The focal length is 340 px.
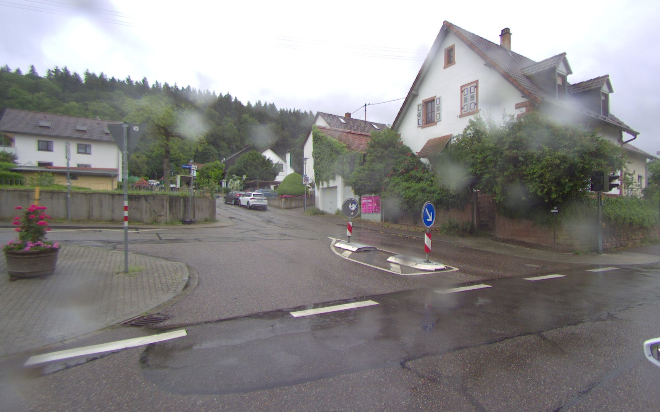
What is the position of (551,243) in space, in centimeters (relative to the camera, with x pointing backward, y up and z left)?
(-1318, -132, -854)

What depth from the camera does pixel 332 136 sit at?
1033 inches

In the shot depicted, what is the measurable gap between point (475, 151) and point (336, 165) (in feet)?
42.7

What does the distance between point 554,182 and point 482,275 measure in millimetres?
6447

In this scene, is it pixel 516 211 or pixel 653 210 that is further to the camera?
pixel 653 210

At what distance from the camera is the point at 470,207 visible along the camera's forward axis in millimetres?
16142

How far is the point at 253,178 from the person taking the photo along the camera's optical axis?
47054 millimetres

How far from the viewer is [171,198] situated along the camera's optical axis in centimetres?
1660

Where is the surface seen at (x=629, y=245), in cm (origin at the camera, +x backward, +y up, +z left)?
(-1442, -154, -1264)

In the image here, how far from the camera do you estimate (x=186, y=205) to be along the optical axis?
57.8ft

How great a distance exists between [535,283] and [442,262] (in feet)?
24.0

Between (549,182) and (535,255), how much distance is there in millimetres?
2500

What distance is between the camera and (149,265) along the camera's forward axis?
7108mm

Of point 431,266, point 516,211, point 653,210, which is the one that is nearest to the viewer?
point 431,266

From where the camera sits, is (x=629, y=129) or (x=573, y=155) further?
(x=629, y=129)

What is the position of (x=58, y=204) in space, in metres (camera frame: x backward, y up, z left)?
(-14.02, 0.15, 11.33)

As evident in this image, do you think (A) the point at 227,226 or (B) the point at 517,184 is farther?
(A) the point at 227,226

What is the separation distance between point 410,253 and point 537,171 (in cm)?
657

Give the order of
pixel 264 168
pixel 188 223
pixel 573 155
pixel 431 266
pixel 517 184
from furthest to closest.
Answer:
pixel 264 168
pixel 188 223
pixel 517 184
pixel 573 155
pixel 431 266

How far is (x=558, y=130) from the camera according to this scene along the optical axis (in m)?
12.4

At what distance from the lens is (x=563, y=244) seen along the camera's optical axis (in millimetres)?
12950

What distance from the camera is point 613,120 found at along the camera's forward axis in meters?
19.2

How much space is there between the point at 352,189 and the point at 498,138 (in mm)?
11139
